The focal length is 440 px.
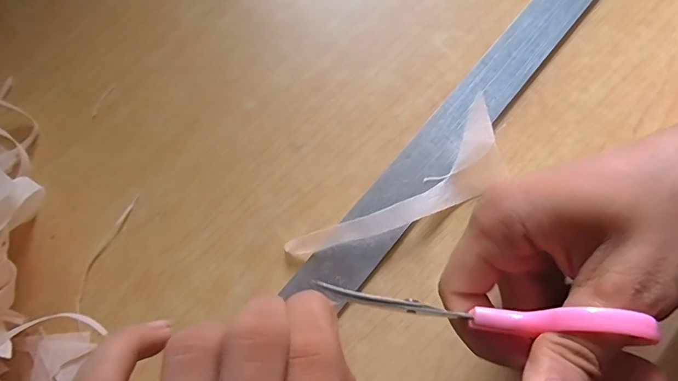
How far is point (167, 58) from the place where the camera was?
0.871 feet

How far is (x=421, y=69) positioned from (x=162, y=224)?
0.565ft

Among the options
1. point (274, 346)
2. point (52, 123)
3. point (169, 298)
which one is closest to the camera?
point (274, 346)

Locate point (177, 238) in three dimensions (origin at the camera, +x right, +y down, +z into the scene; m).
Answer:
(-0.086, 0.026, 0.234)

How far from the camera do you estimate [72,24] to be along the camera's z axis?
274 millimetres

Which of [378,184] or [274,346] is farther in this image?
[378,184]

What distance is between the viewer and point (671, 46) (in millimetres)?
259

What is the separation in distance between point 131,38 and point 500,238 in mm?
245

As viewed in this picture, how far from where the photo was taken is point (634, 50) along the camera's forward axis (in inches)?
10.19

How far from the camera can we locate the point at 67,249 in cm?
23.2

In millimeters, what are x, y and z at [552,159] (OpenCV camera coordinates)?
(118, -17, 242)

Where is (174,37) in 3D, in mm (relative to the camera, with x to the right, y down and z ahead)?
(-101, -94, 269)

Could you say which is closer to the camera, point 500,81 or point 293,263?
point 293,263

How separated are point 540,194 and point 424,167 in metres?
0.087

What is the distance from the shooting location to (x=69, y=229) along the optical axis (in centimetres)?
23.6

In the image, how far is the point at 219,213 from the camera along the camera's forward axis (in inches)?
9.34

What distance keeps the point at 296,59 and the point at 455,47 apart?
0.097 meters

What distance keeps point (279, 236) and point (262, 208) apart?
19 mm

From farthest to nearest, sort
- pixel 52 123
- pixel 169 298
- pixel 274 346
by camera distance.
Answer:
pixel 52 123
pixel 169 298
pixel 274 346

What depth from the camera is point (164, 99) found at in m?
0.258

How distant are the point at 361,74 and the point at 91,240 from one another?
0.581 feet

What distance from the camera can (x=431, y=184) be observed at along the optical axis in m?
0.237

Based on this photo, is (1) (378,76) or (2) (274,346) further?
(1) (378,76)
